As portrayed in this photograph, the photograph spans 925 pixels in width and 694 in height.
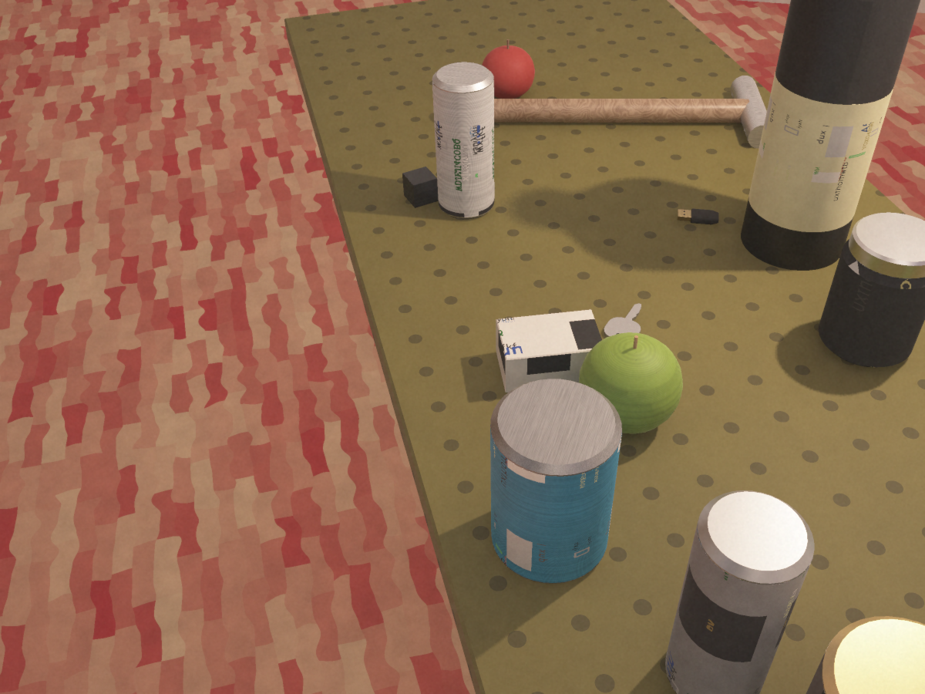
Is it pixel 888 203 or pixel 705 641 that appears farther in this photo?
pixel 888 203

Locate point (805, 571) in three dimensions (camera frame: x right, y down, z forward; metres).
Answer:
(0.155, 0.101, 0.416)

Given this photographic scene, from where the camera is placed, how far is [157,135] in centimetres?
267.2

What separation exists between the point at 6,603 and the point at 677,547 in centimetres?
132.5

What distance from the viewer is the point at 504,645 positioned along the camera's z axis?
53.3cm

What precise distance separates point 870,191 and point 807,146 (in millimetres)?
202

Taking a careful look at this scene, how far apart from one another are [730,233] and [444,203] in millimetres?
262

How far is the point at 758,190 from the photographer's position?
0.772m

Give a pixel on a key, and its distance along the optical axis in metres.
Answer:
[623,323], 0.737 metres

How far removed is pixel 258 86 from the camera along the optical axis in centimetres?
288.6

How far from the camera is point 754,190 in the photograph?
0.781 meters

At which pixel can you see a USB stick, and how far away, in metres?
(698, 216), 0.839 metres

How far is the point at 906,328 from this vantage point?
0.664 metres

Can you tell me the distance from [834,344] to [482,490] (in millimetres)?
298

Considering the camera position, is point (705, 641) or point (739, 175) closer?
point (705, 641)

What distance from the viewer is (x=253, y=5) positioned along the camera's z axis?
11.084 ft

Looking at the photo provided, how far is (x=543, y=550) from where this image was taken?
21.13 inches

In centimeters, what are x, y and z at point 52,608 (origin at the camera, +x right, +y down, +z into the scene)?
(-67.3, 43.0, 150.6)

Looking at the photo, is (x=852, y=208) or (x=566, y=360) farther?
(x=852, y=208)
